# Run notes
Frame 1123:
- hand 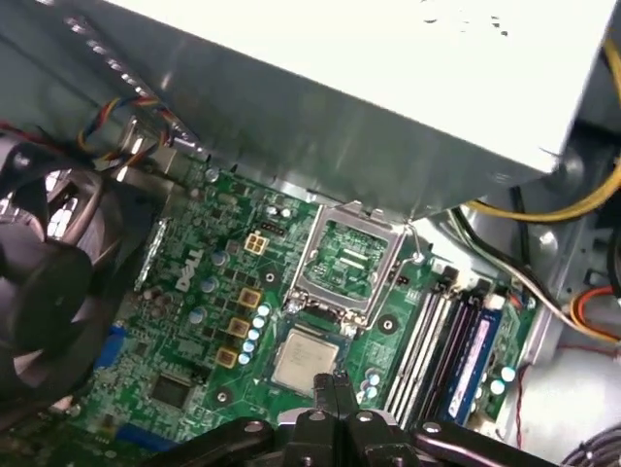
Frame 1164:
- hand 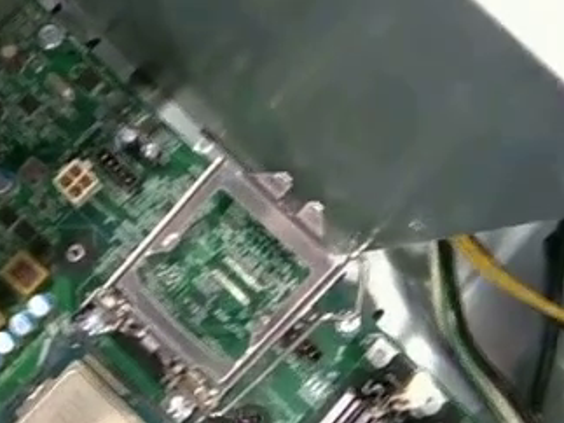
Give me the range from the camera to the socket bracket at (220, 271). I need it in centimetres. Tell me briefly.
Somewhere near 22.0 centimetres.
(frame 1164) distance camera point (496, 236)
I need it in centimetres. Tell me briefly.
25.1 centimetres.
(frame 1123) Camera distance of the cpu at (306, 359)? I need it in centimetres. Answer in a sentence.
Its depth is about 22.1 centimetres.
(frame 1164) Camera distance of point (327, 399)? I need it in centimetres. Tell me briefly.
22.1 centimetres.
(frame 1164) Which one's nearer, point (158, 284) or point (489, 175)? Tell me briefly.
Point (489, 175).
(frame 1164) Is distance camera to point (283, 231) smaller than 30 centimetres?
yes
